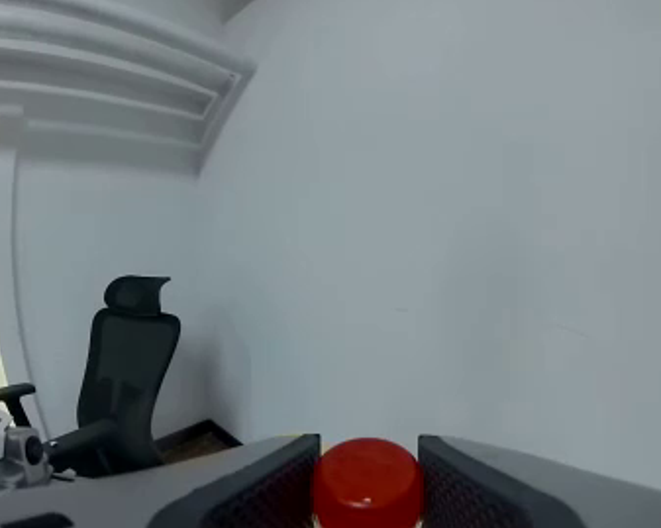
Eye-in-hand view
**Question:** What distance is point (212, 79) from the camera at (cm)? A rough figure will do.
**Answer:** Around 134 centimetres.

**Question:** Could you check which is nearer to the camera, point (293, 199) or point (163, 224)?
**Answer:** Point (293, 199).

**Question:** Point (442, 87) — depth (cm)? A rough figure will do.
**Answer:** Around 73 centimetres.

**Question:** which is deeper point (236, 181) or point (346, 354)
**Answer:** Point (236, 181).

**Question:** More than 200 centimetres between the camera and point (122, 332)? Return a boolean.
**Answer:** False

